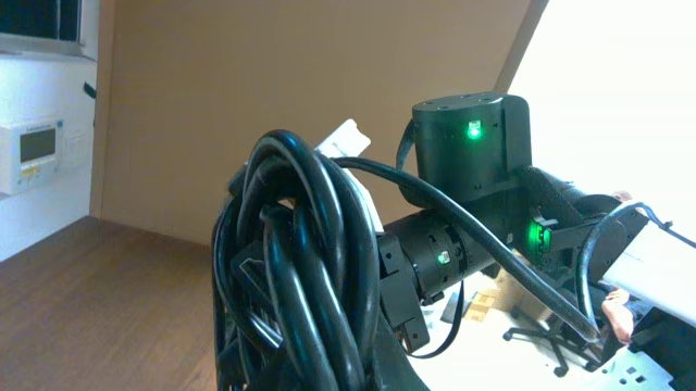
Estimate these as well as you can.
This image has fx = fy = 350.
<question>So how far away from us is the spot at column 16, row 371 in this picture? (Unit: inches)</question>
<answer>18.8 inches</answer>
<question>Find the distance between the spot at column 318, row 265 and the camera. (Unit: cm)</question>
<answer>6.6 centimetres</answer>
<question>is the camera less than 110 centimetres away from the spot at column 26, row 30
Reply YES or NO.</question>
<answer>YES</answer>
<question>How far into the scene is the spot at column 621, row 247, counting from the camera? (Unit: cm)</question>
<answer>24.4 centimetres</answer>
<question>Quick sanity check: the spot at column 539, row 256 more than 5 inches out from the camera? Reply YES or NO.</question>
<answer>YES</answer>
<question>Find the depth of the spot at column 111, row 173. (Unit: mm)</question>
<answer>846 millimetres</answer>
